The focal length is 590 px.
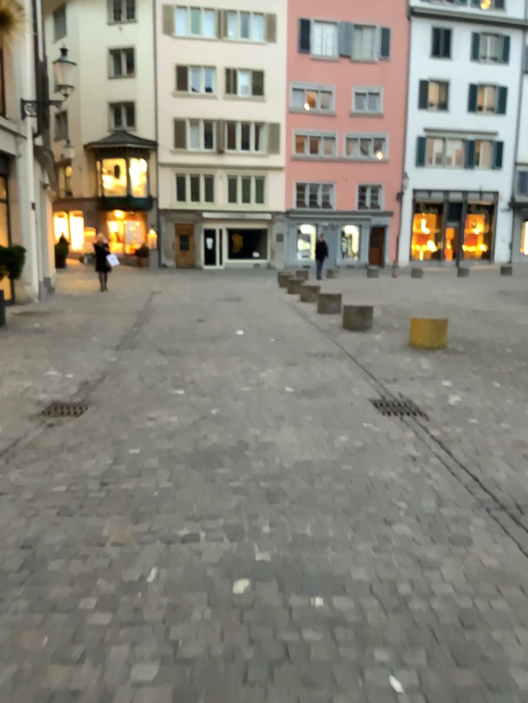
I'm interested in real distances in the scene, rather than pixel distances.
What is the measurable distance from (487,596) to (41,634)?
5.59 ft

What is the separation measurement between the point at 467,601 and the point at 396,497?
101 cm

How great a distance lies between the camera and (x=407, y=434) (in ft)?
14.9

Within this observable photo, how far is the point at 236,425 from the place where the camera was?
15.0ft

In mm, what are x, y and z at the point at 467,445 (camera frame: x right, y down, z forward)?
(1485, 735, 4293)

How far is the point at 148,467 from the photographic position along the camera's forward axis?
12.1 feet

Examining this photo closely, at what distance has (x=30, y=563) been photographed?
2547 mm

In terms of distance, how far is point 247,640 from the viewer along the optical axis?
6.72 feet

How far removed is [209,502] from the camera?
317 cm

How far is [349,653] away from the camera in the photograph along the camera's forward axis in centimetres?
200

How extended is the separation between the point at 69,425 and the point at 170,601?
8.50 ft

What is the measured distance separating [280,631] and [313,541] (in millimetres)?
700

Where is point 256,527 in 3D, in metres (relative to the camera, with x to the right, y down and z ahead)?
(-0.03, 0.90, 2.89)

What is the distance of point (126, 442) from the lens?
4.14 metres

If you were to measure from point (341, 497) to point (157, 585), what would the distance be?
1267 mm

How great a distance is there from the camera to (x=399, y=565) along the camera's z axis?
2586 millimetres

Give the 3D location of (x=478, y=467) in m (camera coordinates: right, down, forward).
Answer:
(1.41, 0.80, 3.85)
